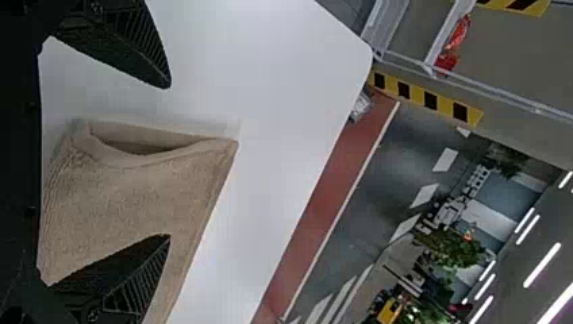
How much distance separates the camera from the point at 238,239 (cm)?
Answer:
44.1
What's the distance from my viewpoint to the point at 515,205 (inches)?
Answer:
425.6
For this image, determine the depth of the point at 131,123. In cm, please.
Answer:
24.5
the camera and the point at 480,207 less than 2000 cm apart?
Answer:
Yes
